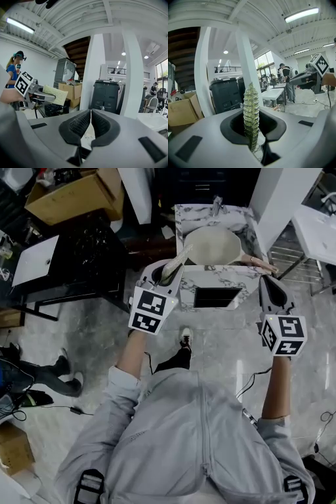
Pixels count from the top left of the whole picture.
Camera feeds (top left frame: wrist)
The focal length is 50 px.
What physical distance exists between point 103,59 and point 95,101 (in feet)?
9.348

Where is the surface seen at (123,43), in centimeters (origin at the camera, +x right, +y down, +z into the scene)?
(257.1, -280.5, 220.0)

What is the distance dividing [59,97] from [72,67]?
6.099ft

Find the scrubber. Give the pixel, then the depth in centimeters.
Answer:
(55, 94), 24.7 centimeters

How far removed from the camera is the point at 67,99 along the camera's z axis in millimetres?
1001

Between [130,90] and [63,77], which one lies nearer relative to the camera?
[130,90]

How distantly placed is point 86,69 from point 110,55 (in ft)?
14.502

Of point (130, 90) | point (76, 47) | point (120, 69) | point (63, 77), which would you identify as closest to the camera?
point (130, 90)

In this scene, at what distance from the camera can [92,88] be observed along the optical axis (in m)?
1.502

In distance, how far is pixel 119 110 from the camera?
0.913 m

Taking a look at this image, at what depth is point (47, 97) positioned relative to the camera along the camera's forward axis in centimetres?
20.7

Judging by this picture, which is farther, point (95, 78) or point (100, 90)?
point (95, 78)

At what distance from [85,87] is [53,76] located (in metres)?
3.248

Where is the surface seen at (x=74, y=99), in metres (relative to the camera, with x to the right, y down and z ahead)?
(-0.193, 0.333, 1.022)

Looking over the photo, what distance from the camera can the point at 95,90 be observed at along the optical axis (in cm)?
108.9

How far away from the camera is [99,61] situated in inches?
74.27

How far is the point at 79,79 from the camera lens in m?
3.509

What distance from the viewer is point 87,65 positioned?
1.123 metres
